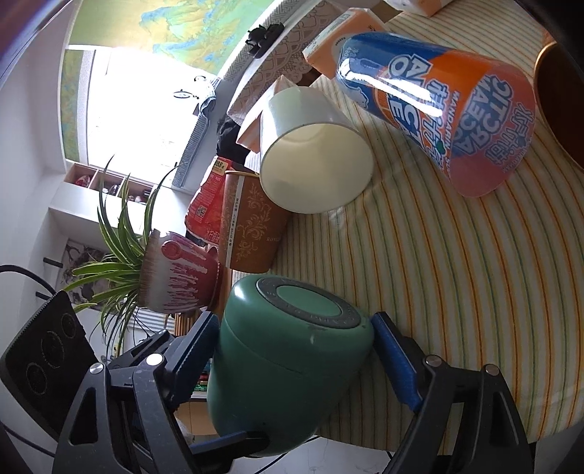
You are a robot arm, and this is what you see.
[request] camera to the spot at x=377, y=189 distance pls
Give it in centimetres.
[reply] 14.0 cm
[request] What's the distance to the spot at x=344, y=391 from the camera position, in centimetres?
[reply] 9.4 cm
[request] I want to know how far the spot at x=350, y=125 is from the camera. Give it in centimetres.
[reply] 11.1 cm
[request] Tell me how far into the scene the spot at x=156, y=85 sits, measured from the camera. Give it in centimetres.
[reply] 153.1 cm
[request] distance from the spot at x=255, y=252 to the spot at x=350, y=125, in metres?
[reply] 0.128 m
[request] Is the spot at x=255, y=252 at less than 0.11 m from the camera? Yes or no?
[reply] No
